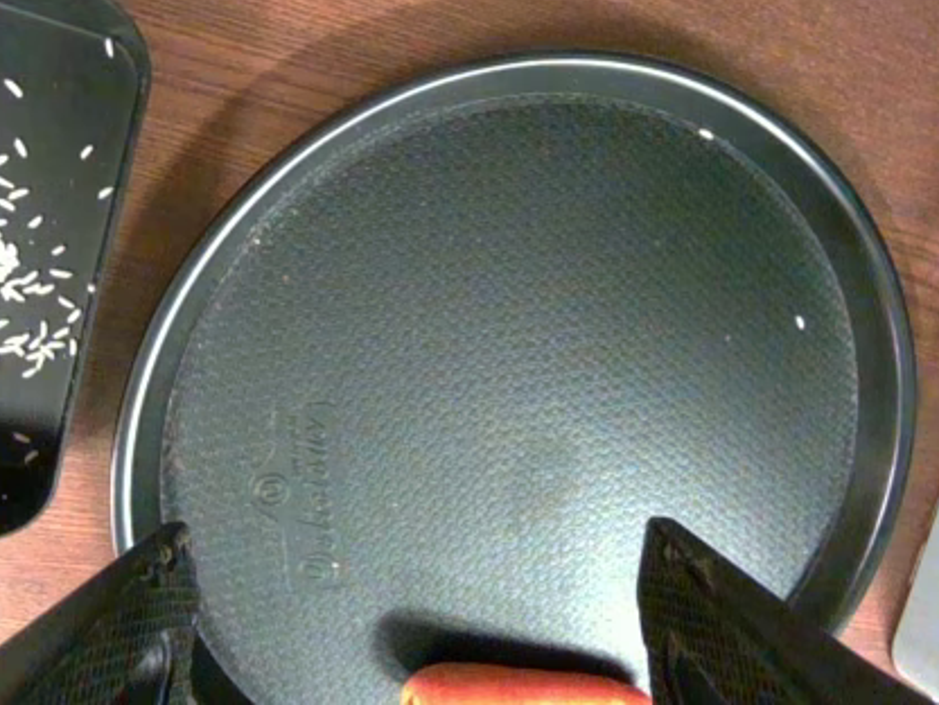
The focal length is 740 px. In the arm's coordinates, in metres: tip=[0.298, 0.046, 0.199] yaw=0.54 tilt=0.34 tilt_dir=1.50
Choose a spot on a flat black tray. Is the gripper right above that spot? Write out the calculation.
Flat black tray: at (41, 73)
Where the gripper would land: (318, 296)
Offset right in the picture ≈ -0.096 m
Offset up in the picture ≈ 0.083 m
Picture right, in the arm's axes = (cos(yaw), sin(yaw)) = (cos(0.54), sin(0.54)) = (0.858, 0.514)
Picture up, in the arm's axes = (-sin(yaw), cos(yaw)) = (-0.514, 0.858)
Move = offset right × picture right + offset up × picture up = -0.096 × (0.858, 0.514) + 0.083 × (-0.514, 0.858) = (-0.125, 0.022) m
Target = tip + move = (0.298, 0.046) + (-0.125, 0.022) = (0.173, 0.068) m
Length of the move = √((-0.125)² + 0.022²) = 0.127 m
Lined up (within 0.02 m)? 0.127 ≥ 0.02, so no
